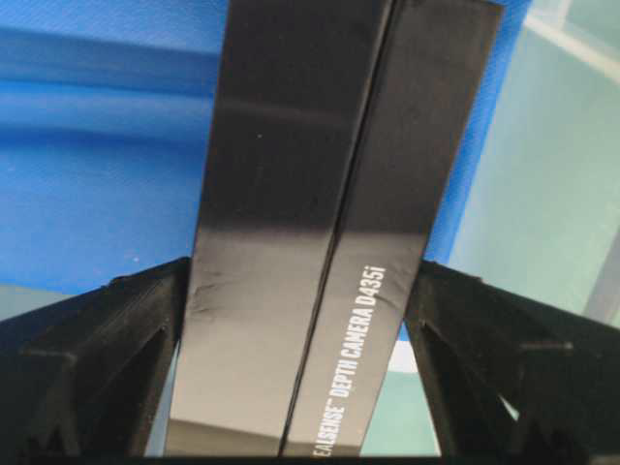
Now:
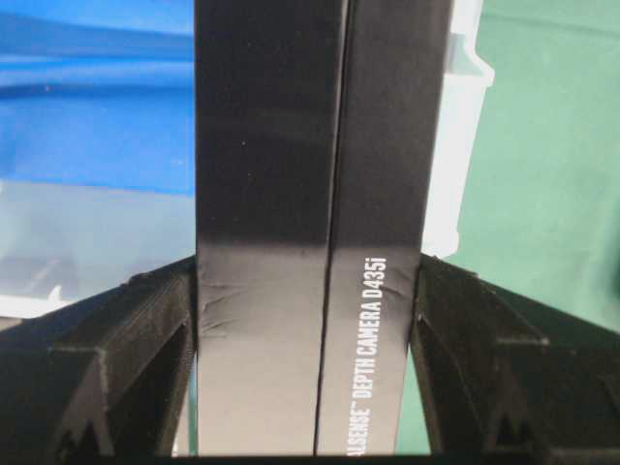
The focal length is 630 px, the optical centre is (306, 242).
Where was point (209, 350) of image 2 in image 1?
moved
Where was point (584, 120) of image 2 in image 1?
out of view
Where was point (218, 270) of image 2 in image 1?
moved
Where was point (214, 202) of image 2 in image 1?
moved
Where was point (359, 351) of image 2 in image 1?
moved
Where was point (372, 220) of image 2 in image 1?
moved
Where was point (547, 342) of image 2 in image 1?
on the gripper
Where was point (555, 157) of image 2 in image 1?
out of view
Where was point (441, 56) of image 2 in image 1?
moved
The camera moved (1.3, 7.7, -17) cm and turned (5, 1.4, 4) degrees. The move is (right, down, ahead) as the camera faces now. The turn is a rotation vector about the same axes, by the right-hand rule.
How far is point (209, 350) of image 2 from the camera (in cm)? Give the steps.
Match in image 1: it moved, so can't triangulate
Depth by eye ~ 14.5 cm
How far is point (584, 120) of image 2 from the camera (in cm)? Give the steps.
Match in image 1: out of view, so can't triangulate
Depth by eye ~ 43.0 cm
